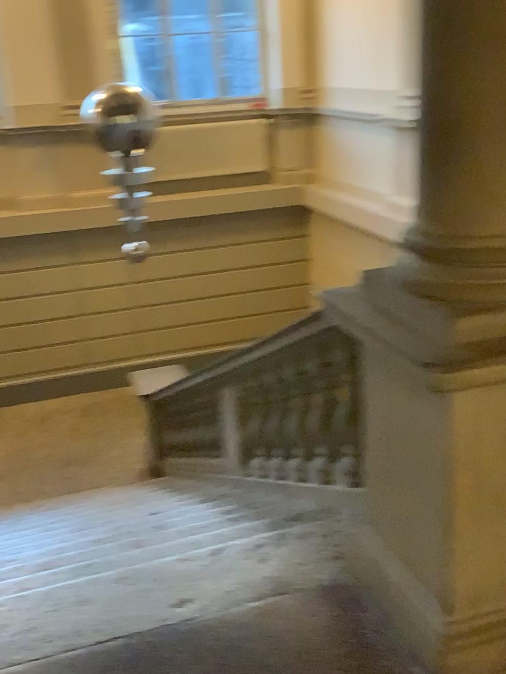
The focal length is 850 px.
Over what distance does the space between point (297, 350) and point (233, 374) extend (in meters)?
0.74

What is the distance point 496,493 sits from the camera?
6.98ft

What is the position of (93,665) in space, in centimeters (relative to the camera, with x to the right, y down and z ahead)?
(-43, 89, 229)

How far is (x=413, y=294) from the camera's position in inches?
78.7

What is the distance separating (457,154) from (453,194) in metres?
0.09

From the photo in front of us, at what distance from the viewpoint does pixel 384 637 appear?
7.46 feet

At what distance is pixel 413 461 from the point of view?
2067mm

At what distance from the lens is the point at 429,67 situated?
185 centimetres

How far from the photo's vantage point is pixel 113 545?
3.34m

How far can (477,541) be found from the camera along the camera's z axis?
2.14 metres

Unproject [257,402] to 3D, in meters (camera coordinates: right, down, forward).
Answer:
(0.02, 0.31, 4.00)

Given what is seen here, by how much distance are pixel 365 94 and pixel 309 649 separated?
146cm

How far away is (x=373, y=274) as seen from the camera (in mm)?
2133

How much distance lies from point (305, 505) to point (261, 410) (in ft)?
2.22

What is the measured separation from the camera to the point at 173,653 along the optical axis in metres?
2.32

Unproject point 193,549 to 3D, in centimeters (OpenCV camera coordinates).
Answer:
(-20, 73, 291)
